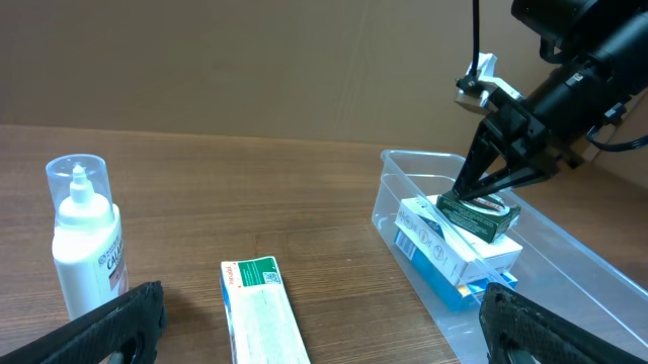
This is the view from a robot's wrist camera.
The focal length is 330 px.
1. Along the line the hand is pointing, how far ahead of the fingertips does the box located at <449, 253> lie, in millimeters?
about 187 millimeters
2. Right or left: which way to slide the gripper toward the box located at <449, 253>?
right
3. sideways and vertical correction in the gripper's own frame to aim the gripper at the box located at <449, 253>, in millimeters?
122 millimeters right / 131 millimeters down
